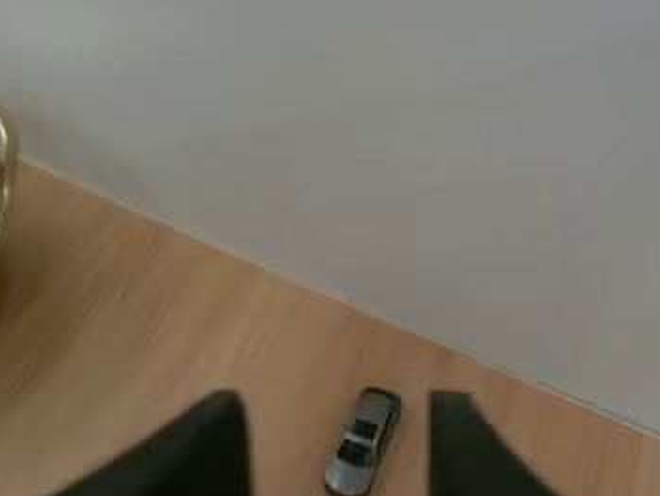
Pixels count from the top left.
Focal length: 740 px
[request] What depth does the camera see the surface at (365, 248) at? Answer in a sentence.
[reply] Looking through the camera, the surface at (365, 248) is about 43.2 cm away.
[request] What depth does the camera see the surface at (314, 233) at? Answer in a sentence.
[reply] Looking through the camera, the surface at (314, 233) is about 44.6 cm away.
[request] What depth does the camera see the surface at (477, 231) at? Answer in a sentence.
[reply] Looking through the camera, the surface at (477, 231) is about 37.0 cm away.
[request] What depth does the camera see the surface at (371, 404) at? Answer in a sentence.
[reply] Looking through the camera, the surface at (371, 404) is about 42.5 cm away.
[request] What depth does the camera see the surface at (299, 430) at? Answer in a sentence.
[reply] Looking through the camera, the surface at (299, 430) is about 43.9 cm away.
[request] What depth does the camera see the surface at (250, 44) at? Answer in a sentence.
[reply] Looking through the camera, the surface at (250, 44) is about 34.8 cm away.
